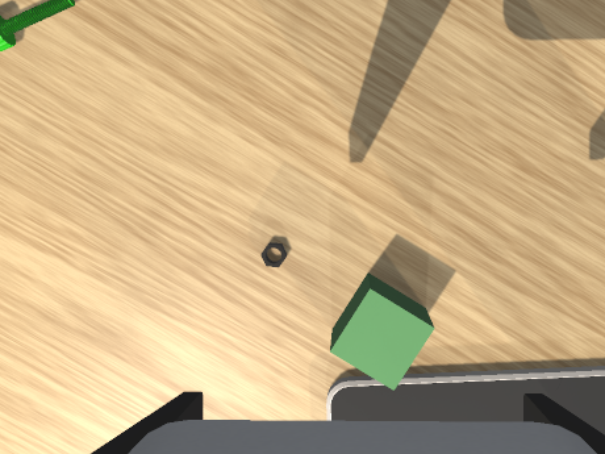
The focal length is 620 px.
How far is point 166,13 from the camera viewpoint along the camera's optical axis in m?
0.261

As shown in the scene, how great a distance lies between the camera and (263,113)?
26.4cm

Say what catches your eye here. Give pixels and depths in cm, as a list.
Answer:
- nut [271,262]: 26.9 cm
- bolt [20,21]: 25.7 cm
- cube [380,332]: 24.2 cm

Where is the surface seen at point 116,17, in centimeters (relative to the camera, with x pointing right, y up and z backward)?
(-7.8, 8.8, -26.3)

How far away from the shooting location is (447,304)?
0.883 ft

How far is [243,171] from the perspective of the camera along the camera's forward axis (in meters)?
0.268

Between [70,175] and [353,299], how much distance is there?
133mm

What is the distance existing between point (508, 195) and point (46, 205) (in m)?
0.200

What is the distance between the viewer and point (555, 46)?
0.250 meters

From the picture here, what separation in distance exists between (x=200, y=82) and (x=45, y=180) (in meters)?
0.080

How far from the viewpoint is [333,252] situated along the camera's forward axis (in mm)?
270

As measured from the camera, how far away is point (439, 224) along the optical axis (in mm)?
264

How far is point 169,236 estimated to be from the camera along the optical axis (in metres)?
0.275

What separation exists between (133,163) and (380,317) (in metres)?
0.124

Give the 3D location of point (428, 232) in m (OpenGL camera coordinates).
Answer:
(0.055, -0.002, -0.265)
